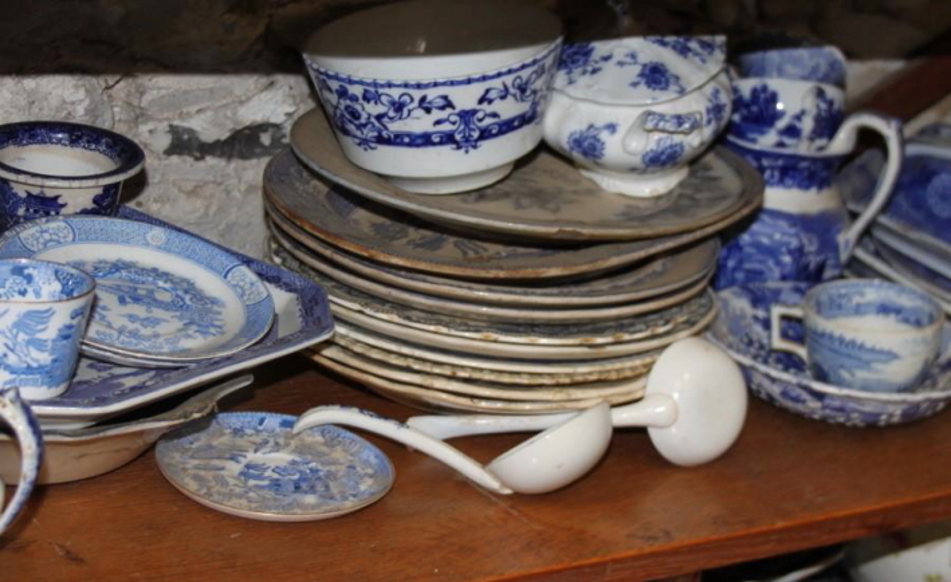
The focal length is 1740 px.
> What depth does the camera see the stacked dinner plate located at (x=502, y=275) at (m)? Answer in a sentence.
I'd estimate 0.930 metres.
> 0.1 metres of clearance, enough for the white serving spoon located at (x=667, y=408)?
Yes.
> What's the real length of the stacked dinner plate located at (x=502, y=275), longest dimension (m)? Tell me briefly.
0.241 metres.
